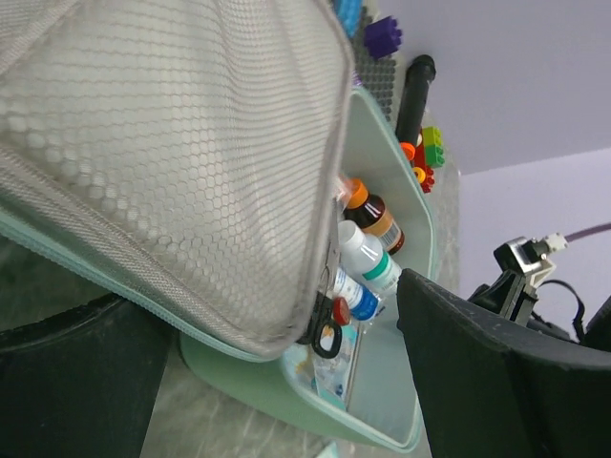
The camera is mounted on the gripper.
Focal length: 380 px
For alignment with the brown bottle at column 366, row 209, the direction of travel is right.
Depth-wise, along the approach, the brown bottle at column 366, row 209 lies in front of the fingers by 18.9 centimetres.
